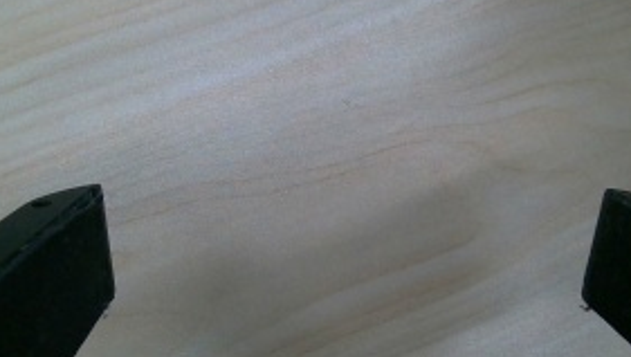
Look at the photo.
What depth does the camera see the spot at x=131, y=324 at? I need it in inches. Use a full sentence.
The distance from the camera to the spot at x=131, y=324 is 5in.

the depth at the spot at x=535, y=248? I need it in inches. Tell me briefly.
The spot at x=535, y=248 lies at roughly 5in from the camera.

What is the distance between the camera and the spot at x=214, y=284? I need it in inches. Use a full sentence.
The image puts the spot at x=214, y=284 at a depth of 5in.

